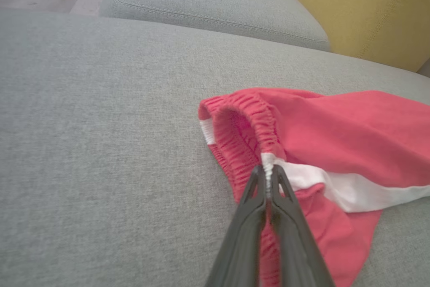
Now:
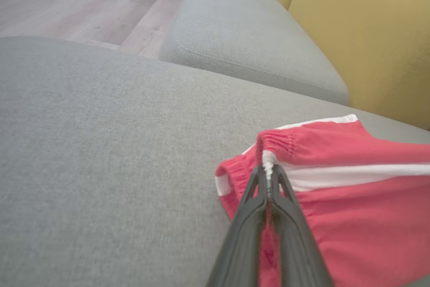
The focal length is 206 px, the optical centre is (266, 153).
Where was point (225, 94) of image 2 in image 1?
[171, 42]
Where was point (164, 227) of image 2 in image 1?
[77, 223]
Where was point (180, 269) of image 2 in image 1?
[104, 280]
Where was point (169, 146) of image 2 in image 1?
[86, 112]
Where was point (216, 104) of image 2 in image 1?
[157, 54]
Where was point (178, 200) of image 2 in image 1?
[98, 182]
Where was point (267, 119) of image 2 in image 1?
[229, 67]
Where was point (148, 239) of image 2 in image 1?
[52, 244]
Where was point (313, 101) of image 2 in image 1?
[287, 45]
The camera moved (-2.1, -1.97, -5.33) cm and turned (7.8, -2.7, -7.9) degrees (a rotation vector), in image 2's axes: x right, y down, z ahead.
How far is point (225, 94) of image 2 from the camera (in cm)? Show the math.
Same point in image 1: (171, 42)
Lens distortion: small
Corrected for the turn = (171, 42) rotated by (-7.8, 2.7, 7.9) degrees = (201, 67)
Shift in y = 67 - 94 = -27 px
Pixels from centre = 67 - 153 = -86 px
Depth = (focal length * move down - pixels from centre * move ahead) / shift = (206 * (-1.97) - (-86) * (-5.33)) / (-27) = (-405.82 - 458.38) / (-27) = -864.2 / (-27) = 32.0 cm
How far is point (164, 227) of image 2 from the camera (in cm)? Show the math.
Same point in image 1: (77, 223)
Lens distortion: too large to triangulate
Estimated depth: about 15.7 cm
